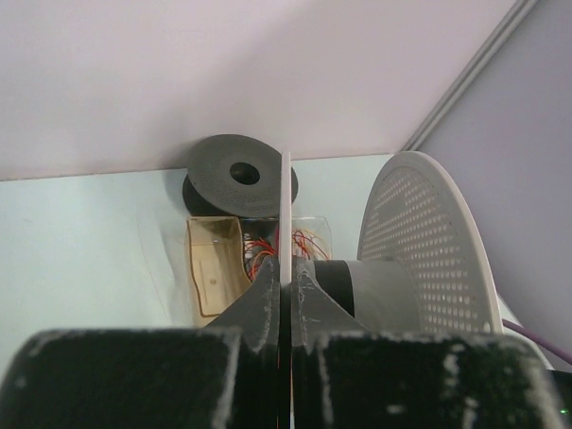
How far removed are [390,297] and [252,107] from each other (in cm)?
55.5

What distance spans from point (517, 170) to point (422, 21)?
383 mm

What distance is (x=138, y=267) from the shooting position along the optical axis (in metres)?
0.551

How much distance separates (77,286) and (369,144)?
707mm

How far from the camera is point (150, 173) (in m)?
0.666

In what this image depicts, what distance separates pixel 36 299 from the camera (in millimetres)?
476

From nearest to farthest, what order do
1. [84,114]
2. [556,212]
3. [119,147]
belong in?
[84,114] → [119,147] → [556,212]

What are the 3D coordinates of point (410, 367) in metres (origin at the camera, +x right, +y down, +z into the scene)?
(0.011, 0.014, 0.032)

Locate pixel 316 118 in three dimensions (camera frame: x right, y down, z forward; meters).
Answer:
(0.063, -0.198, 0.765)

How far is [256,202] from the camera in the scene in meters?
0.621

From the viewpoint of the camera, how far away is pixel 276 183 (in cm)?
66.5

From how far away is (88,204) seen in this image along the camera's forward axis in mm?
584

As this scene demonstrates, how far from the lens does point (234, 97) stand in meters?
0.634

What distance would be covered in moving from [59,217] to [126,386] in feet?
2.019

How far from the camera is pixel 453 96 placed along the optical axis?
879 millimetres

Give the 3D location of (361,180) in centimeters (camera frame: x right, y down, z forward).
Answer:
(17.8, -7.9, 86.8)

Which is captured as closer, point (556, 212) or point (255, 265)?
point (255, 265)

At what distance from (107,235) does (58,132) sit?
0.544ft

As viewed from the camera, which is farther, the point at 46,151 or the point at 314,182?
the point at 314,182

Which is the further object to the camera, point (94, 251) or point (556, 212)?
point (556, 212)

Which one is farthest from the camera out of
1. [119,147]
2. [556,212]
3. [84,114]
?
[556,212]

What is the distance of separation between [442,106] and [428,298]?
2.863 ft

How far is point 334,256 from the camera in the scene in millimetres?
695
